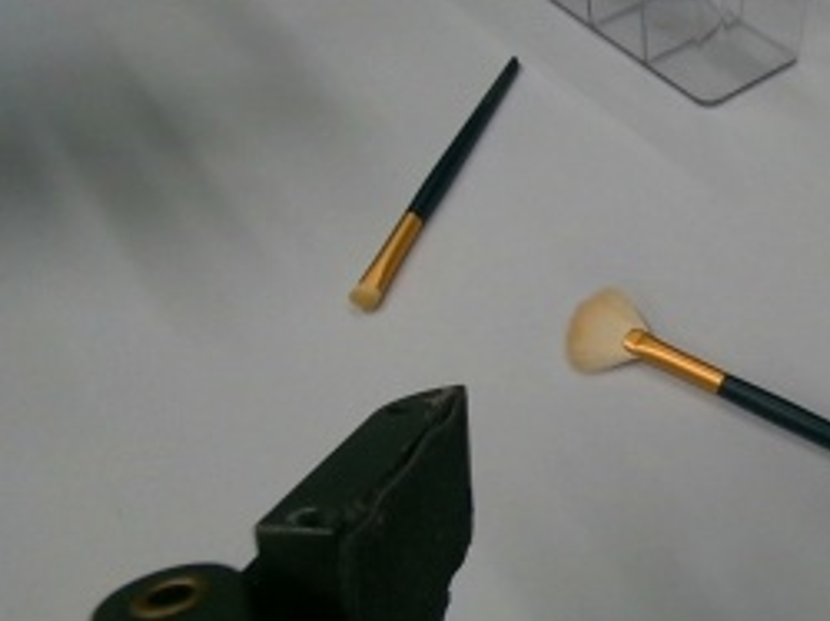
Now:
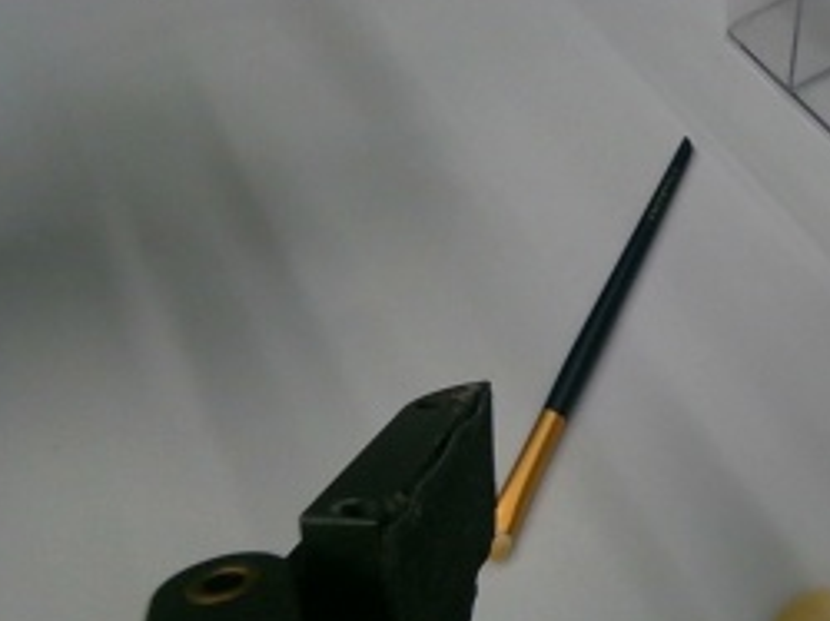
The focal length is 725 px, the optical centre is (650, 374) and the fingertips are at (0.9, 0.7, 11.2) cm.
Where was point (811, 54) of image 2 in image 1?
[603, 3]
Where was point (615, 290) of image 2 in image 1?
[462, 142]
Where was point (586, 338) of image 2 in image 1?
[439, 169]
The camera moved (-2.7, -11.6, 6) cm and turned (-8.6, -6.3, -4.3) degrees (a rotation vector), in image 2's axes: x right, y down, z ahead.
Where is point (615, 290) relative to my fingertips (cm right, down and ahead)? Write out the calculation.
Match in image 1: (462, 142)
Lens distortion: small
Without the rotation = (462, 142) rotated by (8.6, 6.3, 4.3) degrees = (559, 10)
Disparity in y = 10 - 290 = -280 px
Pixels from centre = 10 - 374 = -364 px
Depth = (focal length * move down - pixels from centre * move ahead) / disparity = (725 * (-11.6) - (-364) * 6) / (-280) = (-8410 - (-2184)) / (-280) = -6226 / (-280) = 22.2 cm
Right of the camera = (x - centre x) * depth / focal length = (615 - 650) * 22.2 / 725 = -1.1 cm
Down from the camera = (y - centre y) * depth / focal length = (290 - 374) * 22.2 / 725 = -2.6 cm
Offset = (right, down, depth) - fingertips = (-1.1, -2.6, 22.2) - (0.9, 0.7, 11.2) = (-2.0, -3.3, 11.0) cm
Is that point where the fingertips would close? no
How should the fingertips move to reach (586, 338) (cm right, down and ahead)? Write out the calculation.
Match in image 1: (439, 169)
Lens distortion: small
Without the rotation = (439, 169) rotated by (8.6, 6.3, 4.3) degrees = (534, 39)
Disparity in y = 39 - 338 = -299 px
Pixels from centre = 39 - 374 = -335 px
Depth = (focal length * move down - pixels from centre * move ahead) / disparity = (725 * (-11.6) - (-335) * 6) / (-299) = (-8410 - (-2010)) / (-299) = -6400 / (-299) = 21.4 cm
Right of the camera = (x - centre x) * depth / focal length = (586 - 650) * 21.4 / 725 = -1.9 cm
Down from the camera = (y - centre y) * depth / focal length = (338 - 374) * 21.4 / 725 = -1.1 cm
Offset = (right, down, depth) - fingertips = (-1.9, -1.1, 21.4) - (0.9, 0.7, 11.2) = (-2.8, -1.8, 10.2) cm
Is that point where the fingertips would close? no
